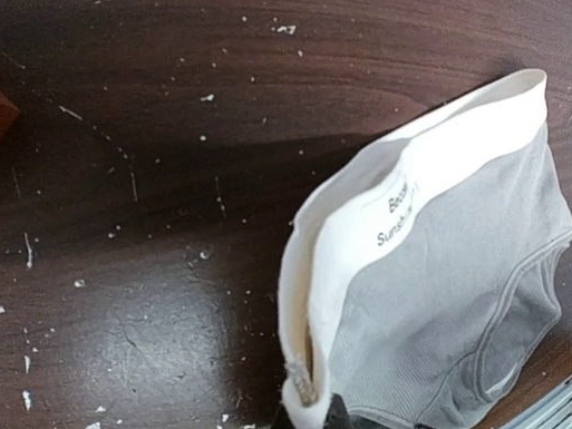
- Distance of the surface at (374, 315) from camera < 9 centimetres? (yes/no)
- No
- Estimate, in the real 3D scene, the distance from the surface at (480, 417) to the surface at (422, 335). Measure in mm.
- I get 126 millimetres.
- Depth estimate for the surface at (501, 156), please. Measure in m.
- The surface at (501, 156) sits about 0.210 metres away.
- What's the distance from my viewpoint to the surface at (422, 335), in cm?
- I'd estimate 20.4 centimetres.
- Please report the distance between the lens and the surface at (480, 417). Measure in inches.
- Around 9.6 inches.
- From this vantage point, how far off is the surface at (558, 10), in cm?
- 22.7 centimetres.
